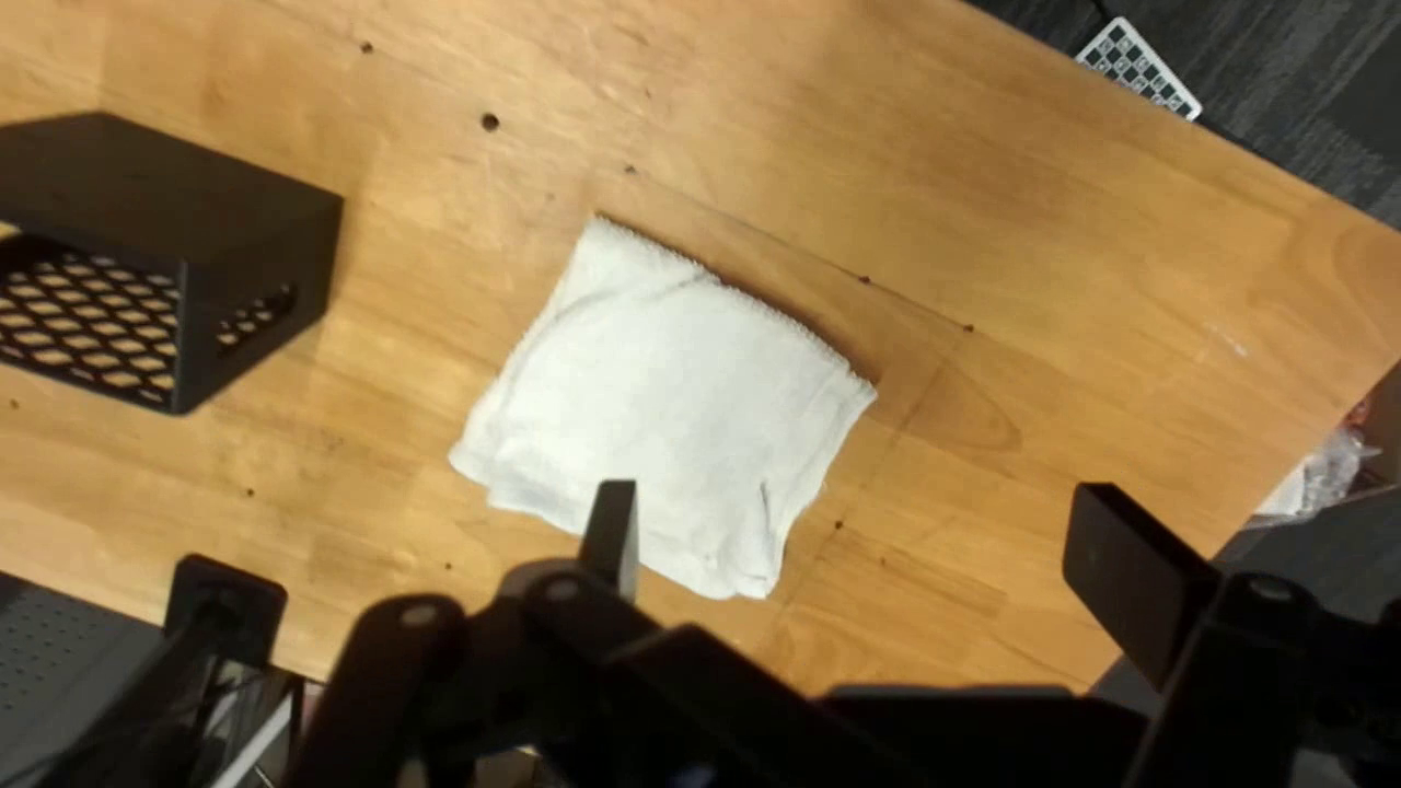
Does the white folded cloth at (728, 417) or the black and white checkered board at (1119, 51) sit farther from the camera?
the black and white checkered board
